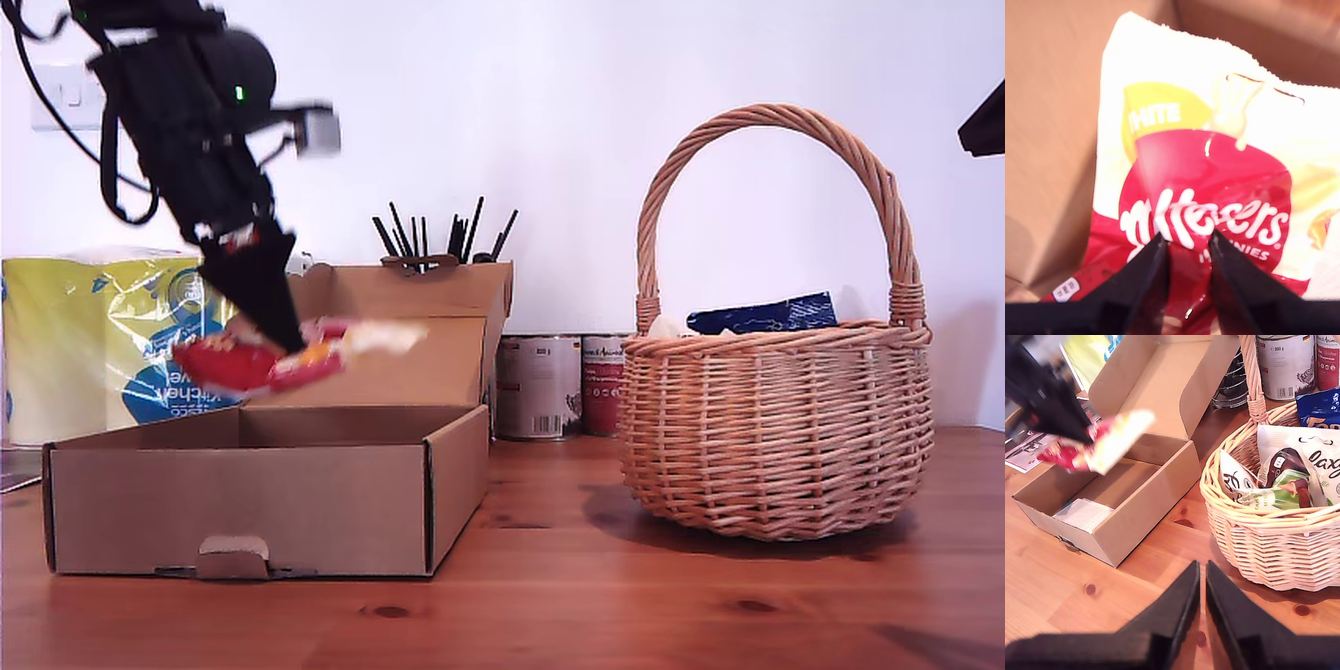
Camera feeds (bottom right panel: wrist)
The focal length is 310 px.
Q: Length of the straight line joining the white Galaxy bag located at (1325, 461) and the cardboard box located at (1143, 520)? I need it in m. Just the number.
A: 0.232
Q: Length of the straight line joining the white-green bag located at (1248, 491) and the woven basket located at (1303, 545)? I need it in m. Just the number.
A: 0.072
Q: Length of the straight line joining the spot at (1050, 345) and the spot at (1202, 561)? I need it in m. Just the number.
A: 0.306
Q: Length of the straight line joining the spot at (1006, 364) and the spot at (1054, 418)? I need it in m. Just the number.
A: 0.076
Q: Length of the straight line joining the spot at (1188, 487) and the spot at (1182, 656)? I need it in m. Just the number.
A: 0.394
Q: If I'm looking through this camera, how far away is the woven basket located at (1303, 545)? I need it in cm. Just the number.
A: 24.5
